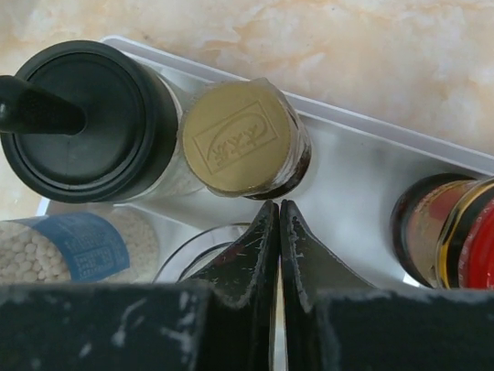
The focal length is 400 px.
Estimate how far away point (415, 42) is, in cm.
25.4
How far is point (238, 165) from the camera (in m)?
0.099
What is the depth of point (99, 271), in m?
0.182
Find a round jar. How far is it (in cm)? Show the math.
Pixel: (87, 110)
Edge pixels: (75, 41), (94, 200)
Span in the image = √((94 - 75)² + (200 - 41)²) = 160 px
True span ≈ 6.0 cm
Distance = focal length × true span / span in the image = 400 × 6.0 / 160 = 15.0 cm
